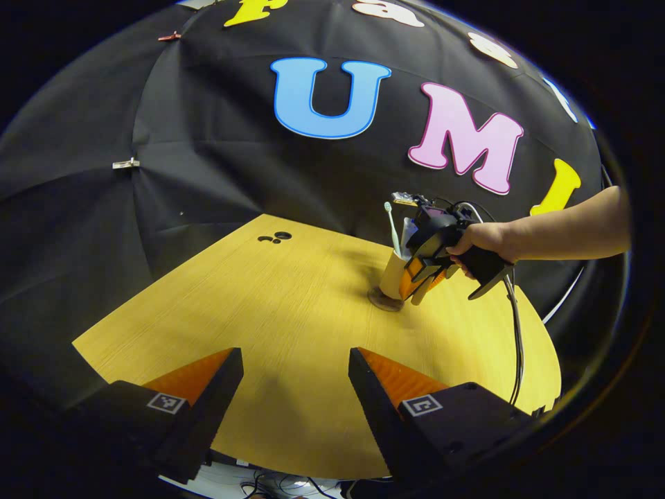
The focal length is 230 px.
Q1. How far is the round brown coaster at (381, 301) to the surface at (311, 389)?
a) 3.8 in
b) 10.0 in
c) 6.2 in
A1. b

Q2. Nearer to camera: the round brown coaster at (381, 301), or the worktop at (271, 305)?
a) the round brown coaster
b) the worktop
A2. b

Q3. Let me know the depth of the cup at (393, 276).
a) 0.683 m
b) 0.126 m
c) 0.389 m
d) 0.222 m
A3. c

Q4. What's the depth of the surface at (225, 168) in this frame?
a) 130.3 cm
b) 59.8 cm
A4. b

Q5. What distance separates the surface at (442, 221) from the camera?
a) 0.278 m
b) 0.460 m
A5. a

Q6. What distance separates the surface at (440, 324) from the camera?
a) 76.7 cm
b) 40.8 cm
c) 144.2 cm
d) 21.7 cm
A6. b

